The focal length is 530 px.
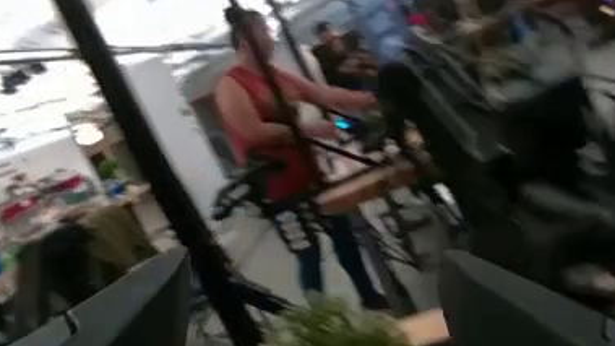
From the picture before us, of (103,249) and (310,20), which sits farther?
(310,20)

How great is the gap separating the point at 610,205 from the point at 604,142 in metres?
0.051

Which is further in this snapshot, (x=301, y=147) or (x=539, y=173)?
(x=301, y=147)

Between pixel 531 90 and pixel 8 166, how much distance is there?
542.0 centimetres

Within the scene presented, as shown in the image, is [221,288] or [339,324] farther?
[221,288]

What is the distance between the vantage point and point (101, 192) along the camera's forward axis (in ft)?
16.995

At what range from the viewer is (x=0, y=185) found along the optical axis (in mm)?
4814

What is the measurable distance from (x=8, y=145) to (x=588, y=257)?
5.519 m

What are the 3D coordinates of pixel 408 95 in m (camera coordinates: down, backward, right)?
(-0.089, -0.613, 0.114)

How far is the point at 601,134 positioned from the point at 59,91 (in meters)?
5.566

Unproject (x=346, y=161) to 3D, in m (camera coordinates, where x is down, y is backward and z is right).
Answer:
(-0.049, -2.342, 0.167)

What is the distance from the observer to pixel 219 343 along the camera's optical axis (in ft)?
10.105

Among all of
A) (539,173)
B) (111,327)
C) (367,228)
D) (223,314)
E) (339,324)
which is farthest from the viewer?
(367,228)

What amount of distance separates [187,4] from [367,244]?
166.52 inches

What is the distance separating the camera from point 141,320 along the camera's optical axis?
0.074m

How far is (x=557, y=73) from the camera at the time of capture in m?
0.385

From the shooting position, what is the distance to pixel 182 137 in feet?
18.238

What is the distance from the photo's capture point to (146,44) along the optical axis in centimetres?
528.4

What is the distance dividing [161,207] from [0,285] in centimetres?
325.7

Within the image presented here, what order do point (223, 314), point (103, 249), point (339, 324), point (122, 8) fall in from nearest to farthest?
point (339, 324) < point (223, 314) < point (103, 249) < point (122, 8)

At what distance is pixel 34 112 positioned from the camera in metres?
5.057

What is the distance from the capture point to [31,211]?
484.2 cm

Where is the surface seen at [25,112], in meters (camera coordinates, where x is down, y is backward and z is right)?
(-0.592, -5.003, -2.780)
